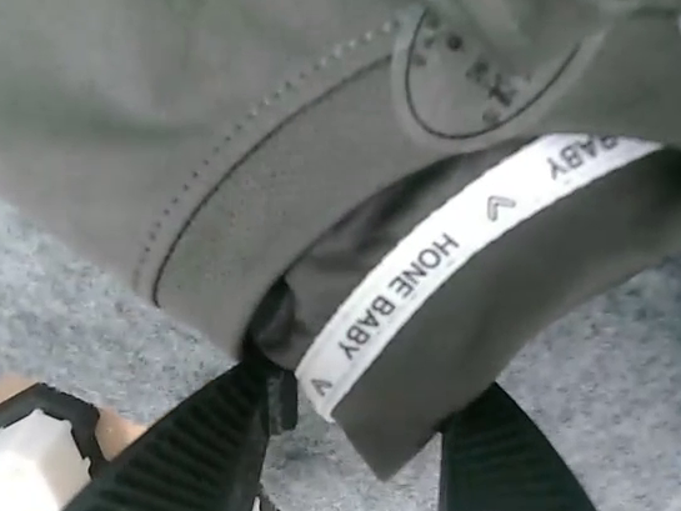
Tell me the distance from the camera to pixel x=95, y=446. (Unit: inches) 6.2 inches
I want to know how far pixel x=309, y=462 is from the camera. (Unit: inches) 5.8 inches
What's the distance to pixel x=672, y=331 from the camera position (inches)? 4.8 inches
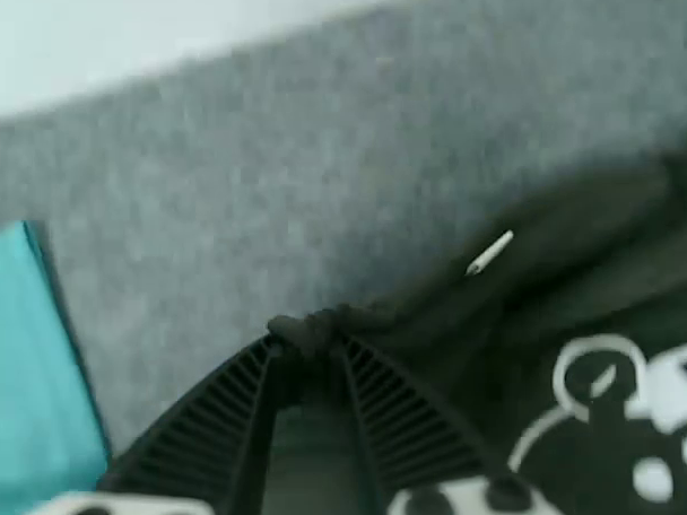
Tell me the distance from the camera to pixel x=229, y=133. (Unit: inches) 7.7 inches
I want to know how far pixel x=357, y=87 is from the camera. (Unit: inches) 7.6 inches
What's the distance to pixel x=318, y=104 from the camera position (inches)? 7.6 inches
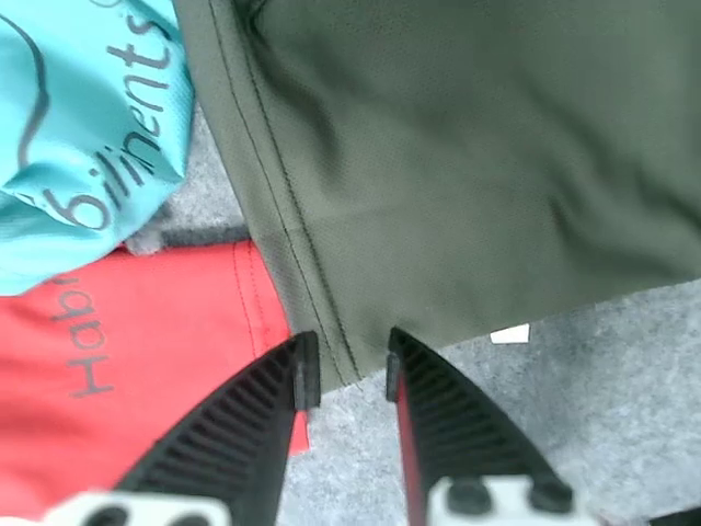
Tell me the distance from the camera to pixel x=546, y=78. (Unit: inches) 6.4 inches
I want to know how far pixel x=700, y=388 is from the camera. (Unit: inches) 9.6 inches
What's the distance to pixel x=411, y=213 from the camera position (inches)? 7.2 inches
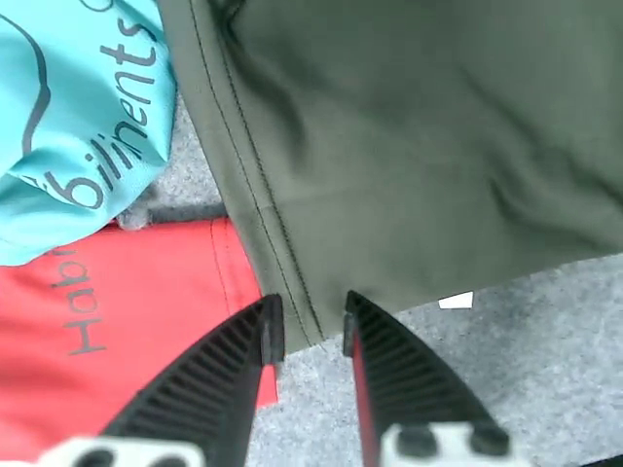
Tell me the distance from the camera to pixel x=579, y=401. (Unit: inches) 10.5 inches
I want to know how far pixel x=71, y=158 is from the camera. (Unit: inches) 6.2 inches
What's the distance to pixel x=275, y=447 from the camera position (inches)? 10.1 inches
